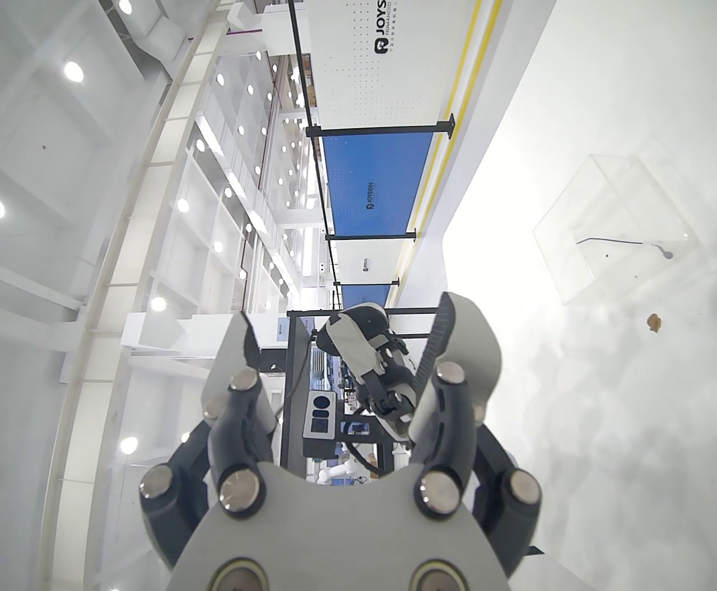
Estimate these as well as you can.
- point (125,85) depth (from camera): 3.07 m
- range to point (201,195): 3.86 m
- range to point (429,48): 1.31 m
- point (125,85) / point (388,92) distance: 3.66 m
